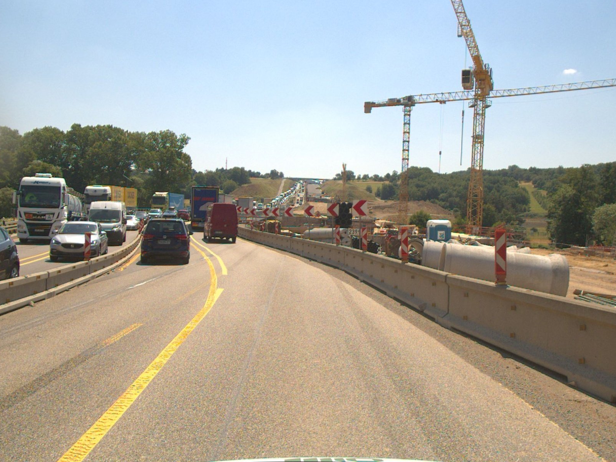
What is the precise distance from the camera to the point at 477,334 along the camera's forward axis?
8.73 metres

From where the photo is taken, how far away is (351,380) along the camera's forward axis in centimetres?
635

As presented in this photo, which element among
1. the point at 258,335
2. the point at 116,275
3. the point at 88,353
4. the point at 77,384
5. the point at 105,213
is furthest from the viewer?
the point at 105,213

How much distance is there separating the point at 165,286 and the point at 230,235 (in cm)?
2724

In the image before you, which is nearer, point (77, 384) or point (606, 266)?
point (77, 384)

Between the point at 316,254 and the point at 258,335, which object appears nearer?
the point at 258,335

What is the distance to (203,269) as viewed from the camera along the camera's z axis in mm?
20849

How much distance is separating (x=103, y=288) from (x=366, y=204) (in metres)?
9.85

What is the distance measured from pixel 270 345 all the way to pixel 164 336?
1562 mm

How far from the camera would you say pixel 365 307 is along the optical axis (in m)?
12.2

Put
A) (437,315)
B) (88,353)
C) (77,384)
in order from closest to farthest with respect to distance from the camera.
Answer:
(77,384) → (88,353) → (437,315)

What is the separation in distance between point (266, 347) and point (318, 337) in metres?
1.00

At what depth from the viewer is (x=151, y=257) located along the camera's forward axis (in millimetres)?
22146

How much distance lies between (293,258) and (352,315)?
680 inches

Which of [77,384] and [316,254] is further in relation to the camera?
[316,254]

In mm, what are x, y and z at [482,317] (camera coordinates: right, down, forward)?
(2472, 1164, 8869)

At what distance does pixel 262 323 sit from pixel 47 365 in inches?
146

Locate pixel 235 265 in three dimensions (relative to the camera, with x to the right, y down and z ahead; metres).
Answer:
(-2.70, 1.23, 22.91)

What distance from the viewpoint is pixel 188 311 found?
36.5 feet

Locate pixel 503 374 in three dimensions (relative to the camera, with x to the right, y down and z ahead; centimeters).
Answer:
(209, 145, 666)

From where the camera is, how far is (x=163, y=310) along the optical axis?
11.1 m

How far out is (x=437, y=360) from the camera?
736 centimetres

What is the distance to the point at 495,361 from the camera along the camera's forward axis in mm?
7282
